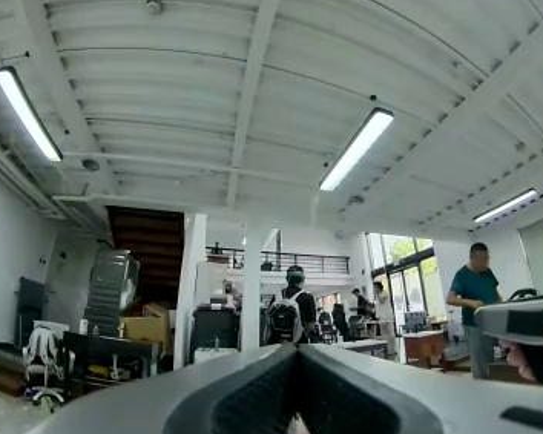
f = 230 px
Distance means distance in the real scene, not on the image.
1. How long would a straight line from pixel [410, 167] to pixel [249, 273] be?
2447 millimeters
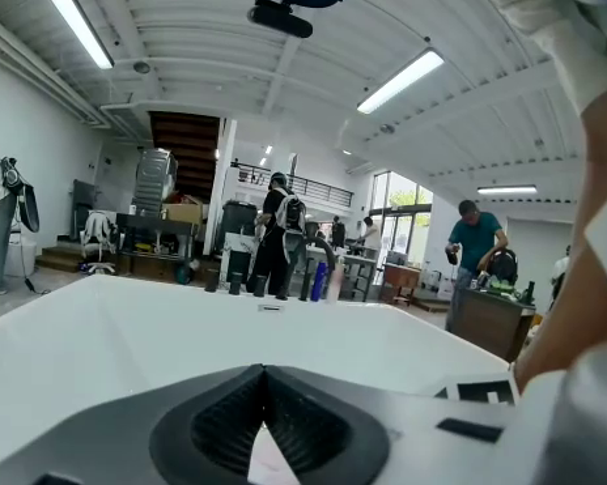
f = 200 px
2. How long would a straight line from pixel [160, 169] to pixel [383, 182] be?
6696 millimeters
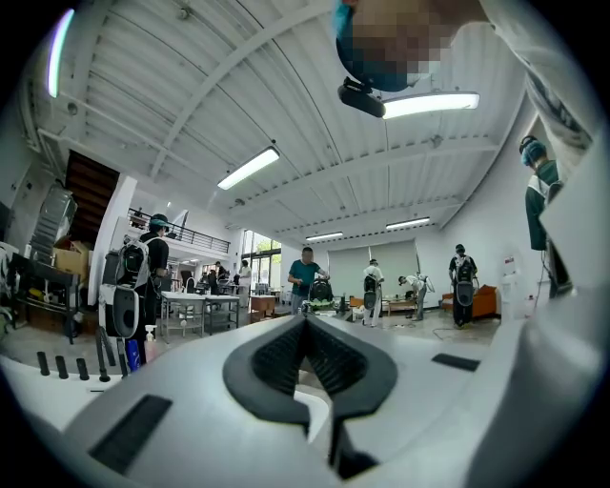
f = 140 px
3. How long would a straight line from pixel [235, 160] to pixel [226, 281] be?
3856 millimeters
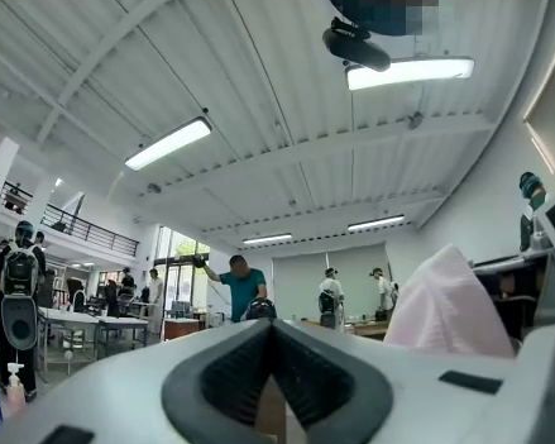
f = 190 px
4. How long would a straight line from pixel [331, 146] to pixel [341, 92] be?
603 millimeters
